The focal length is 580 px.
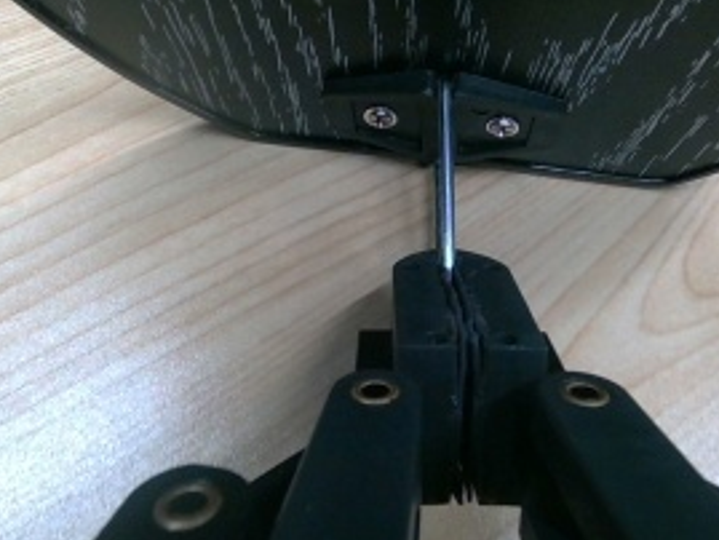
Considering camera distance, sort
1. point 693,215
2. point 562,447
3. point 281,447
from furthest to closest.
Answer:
point 693,215 → point 281,447 → point 562,447

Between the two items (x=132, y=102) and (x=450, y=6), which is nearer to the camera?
(x=450, y=6)

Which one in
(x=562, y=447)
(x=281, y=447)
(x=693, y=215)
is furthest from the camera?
(x=693, y=215)

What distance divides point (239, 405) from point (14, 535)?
3.9 cm

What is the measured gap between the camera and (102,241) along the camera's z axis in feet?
0.40

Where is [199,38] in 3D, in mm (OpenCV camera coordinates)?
(-24, -34, 86)

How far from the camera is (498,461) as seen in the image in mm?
76

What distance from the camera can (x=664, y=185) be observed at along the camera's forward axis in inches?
5.12

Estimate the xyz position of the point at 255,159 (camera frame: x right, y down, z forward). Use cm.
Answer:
(-2.4, -2.6, 13.5)

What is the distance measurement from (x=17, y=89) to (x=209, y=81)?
7.8 cm

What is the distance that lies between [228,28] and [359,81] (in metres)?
0.02

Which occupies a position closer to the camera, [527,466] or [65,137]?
[527,466]

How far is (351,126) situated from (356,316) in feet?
0.12

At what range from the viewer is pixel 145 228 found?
4.91 inches

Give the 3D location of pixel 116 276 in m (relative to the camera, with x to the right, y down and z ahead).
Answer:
(-0.049, 0.001, 0.119)

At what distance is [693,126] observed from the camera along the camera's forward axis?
91 mm

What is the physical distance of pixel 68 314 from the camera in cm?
11.4

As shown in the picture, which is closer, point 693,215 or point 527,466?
point 527,466

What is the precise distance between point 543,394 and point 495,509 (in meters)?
0.02

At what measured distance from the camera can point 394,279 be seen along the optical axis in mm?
92

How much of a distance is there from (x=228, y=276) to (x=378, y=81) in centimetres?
5.2

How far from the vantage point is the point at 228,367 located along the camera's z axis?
109 mm

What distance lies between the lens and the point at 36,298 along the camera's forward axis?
11.6 cm
